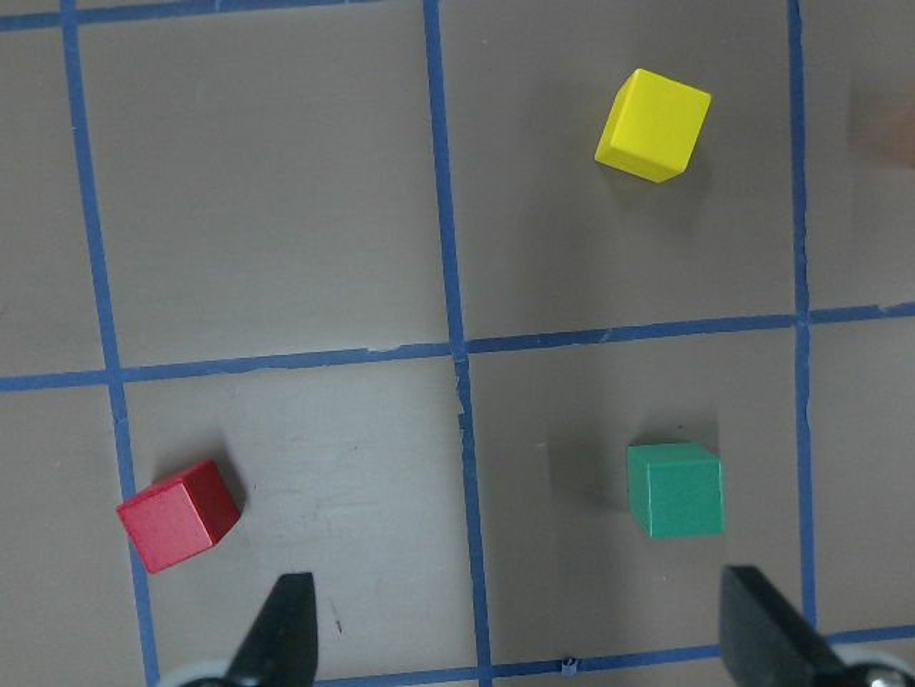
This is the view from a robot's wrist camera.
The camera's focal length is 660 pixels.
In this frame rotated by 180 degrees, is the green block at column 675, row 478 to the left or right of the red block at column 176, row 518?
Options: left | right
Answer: left
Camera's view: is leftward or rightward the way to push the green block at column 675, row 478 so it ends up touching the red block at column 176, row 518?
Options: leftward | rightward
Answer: leftward
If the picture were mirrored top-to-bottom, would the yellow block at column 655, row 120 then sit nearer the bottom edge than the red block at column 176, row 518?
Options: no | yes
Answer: yes
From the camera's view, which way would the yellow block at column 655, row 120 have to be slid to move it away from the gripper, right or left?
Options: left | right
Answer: right
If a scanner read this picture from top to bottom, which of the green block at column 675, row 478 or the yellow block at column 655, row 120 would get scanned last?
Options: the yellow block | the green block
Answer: the green block
